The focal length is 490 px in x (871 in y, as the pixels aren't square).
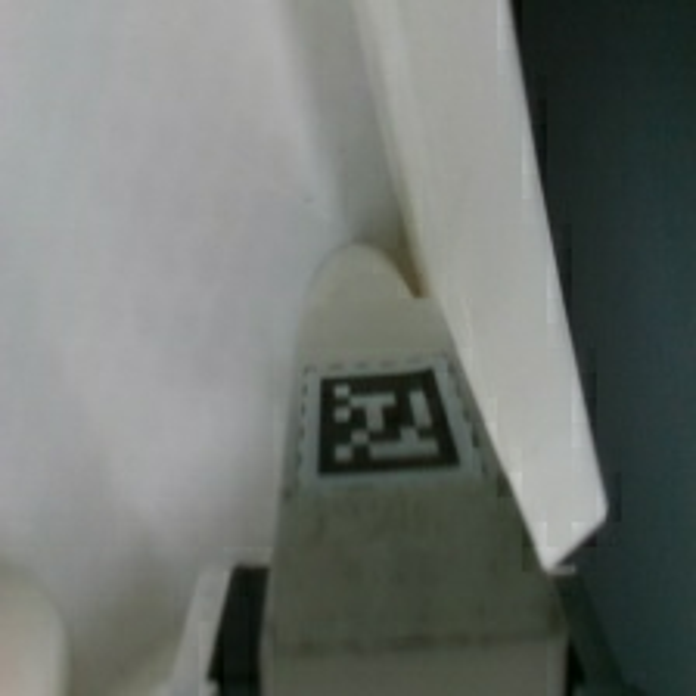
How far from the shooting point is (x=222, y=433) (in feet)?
0.452

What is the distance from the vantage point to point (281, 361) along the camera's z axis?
136mm

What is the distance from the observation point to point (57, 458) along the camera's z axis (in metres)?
0.134

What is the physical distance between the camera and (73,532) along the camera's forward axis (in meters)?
0.138

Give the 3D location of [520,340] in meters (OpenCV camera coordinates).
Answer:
(0.039, 0.000, 0.115)

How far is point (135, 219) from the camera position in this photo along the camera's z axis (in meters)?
0.126

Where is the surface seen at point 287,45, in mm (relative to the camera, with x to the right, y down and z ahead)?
(-16, -42, 123)

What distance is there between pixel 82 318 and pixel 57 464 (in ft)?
0.082

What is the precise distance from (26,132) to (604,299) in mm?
158

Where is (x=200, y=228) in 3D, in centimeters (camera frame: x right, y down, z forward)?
(-4.0, -1.7, 12.8)

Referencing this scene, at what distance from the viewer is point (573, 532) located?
0.410 feet

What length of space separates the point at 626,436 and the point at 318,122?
0.110m

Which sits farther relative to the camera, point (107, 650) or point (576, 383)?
point (107, 650)

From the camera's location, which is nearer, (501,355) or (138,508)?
(501,355)

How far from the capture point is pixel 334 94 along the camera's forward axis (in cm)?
12.6

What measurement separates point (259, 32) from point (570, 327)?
3.93 inches

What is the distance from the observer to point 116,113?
122mm

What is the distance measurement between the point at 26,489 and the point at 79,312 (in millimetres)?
33

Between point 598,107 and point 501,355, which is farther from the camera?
point 598,107

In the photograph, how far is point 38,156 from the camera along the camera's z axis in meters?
0.122

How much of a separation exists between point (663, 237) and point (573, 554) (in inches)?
2.41
